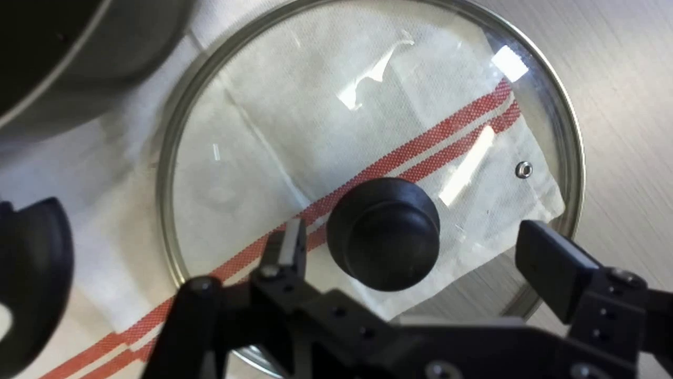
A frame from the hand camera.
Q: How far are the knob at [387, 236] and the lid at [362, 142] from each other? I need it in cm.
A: I'd say 6.8 cm.
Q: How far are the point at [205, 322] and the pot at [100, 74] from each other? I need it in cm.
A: I'd say 8.9 cm.
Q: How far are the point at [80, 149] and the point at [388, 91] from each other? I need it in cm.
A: I'd say 17.4 cm.
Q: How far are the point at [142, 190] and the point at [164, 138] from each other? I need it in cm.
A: I'd say 3.4 cm.
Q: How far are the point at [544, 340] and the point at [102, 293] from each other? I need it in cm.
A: I'd say 24.1 cm.
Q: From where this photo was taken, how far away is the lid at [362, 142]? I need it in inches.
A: Roughly 8.7 in.
